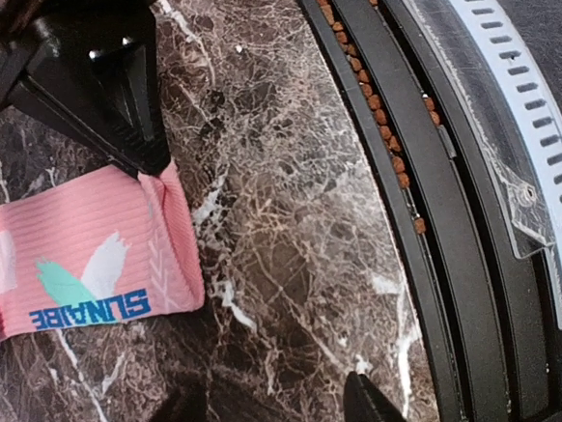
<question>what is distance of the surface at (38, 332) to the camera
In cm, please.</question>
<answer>16.4cm</answer>
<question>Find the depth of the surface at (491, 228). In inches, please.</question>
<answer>5.7in</answer>
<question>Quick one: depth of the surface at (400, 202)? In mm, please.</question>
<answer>151mm</answer>
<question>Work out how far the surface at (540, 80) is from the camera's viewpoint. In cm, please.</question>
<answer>14.4cm</answer>
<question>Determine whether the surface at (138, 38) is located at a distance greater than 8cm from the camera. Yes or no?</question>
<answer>Yes</answer>
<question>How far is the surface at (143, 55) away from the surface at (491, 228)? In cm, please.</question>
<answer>18.8cm</answer>
